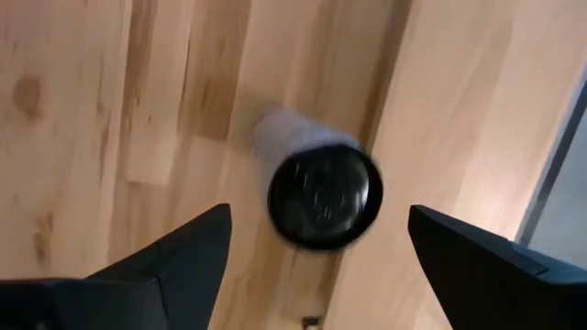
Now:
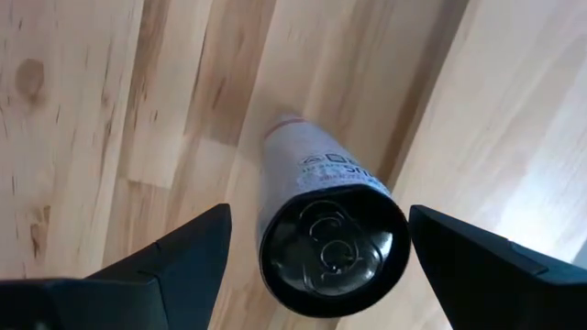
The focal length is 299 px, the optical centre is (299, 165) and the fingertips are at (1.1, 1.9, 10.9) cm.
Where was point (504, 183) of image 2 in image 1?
[458, 157]
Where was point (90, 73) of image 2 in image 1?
[84, 85]
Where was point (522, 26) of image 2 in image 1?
[457, 20]
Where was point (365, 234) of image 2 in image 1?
[349, 182]
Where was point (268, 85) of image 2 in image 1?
[249, 83]
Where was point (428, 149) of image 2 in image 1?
[393, 131]
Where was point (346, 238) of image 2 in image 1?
[334, 188]
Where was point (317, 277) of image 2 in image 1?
[314, 220]
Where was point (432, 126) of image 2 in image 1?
[394, 111]
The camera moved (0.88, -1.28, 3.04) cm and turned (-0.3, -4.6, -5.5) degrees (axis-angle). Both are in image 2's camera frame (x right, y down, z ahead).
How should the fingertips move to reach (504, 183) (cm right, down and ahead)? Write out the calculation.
Same point in image 1: (458, 157)
Lens distortion: small
With the camera's turn undone = (458, 157) rotated by (0.3, 4.6, 5.5) degrees = (490, 172)
Disparity in x = 490 - 504 = -14 px
Pixels from centre = 490 - 299 = 191 px
Depth = (focal length * move right - pixels from centre * move ahead) / disparity = (299 * 0.88 - 191 * 3.04) / (-14) = (263.12 - 580.64) / (-14) = -317.52 / (-14) = 22.7 cm
Right of the camera: about 15.8 cm
Down from the camera: about 1.4 cm
Offset = (right, down, depth) - fingertips = (15.8, 1.4, 22.7) - (1.1, 1.9, 10.9) = (14.7, -0.5, 11.8) cm
Between the fingers? no
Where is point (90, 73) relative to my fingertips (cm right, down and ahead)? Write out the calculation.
Same point in image 1: (84, 85)
Lens distortion: small
With the camera's turn undone = (84, 85) rotated by (0.3, 4.6, 5.5) degrees = (126, 69)
Disparity in x = 126 - 90 = 36 px
Pixels from centre = 126 - 299 = -173 px
Depth = (focal length * move right - pixels from centre * move ahead) / disparity = (299 * 0.88 - (-173) * 3.04) / 36 = (263.12 - (-525.92)) / 36 = 789.04 / 36 = 21.9 cm
Right of the camera: about -15.5 cm
Down from the camera: about -6.8 cm
Offset = (right, down, depth) - fingertips = (-15.5, -6.8, 21.9) - (1.1, 1.9, 10.9) = (-16.6, -8.7, 11.0) cm
Between the fingers? no
